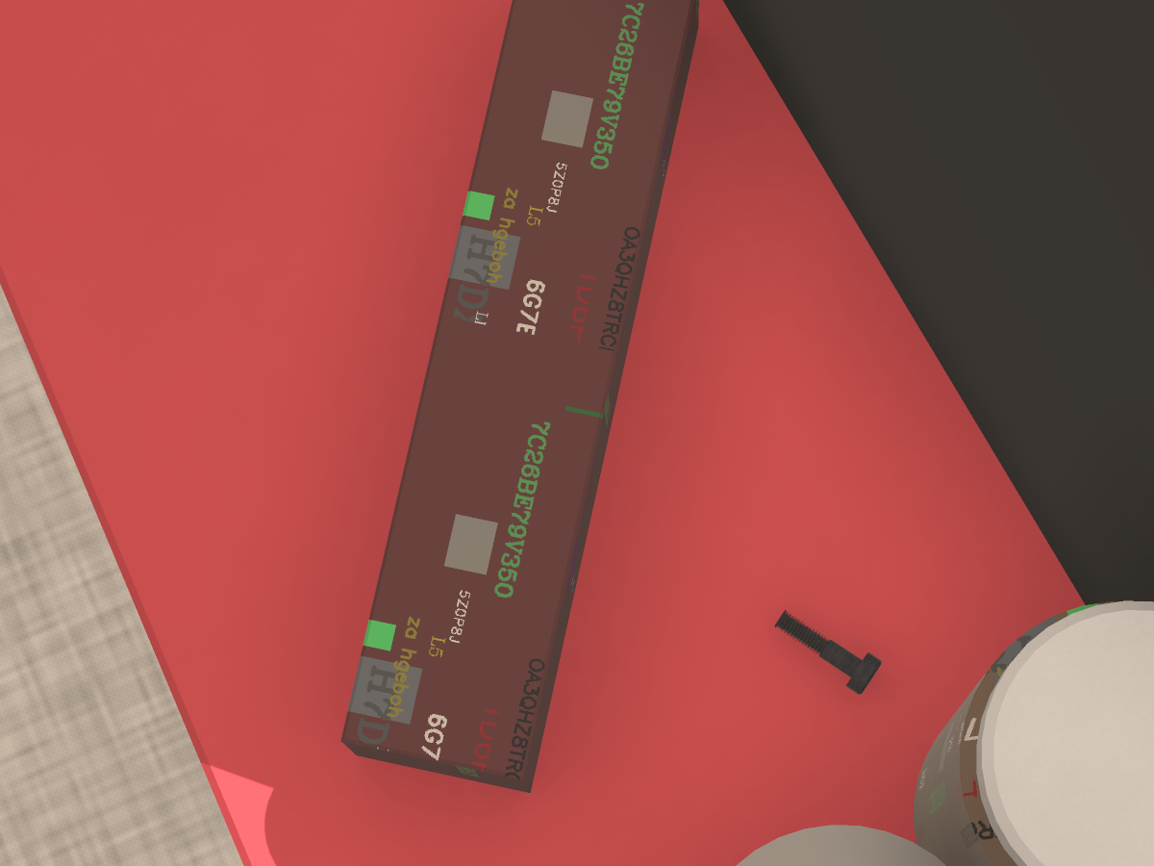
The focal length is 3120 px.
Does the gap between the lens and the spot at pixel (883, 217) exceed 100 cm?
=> Nope.
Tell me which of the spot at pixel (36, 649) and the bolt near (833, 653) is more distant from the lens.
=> Farther: the spot at pixel (36, 649)
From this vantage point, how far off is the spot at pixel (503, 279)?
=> Somewhere near 71.4 cm.
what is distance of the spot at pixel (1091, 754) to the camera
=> Approximately 57.4 cm.
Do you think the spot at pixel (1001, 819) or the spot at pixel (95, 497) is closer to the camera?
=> The spot at pixel (1001, 819), it seems.
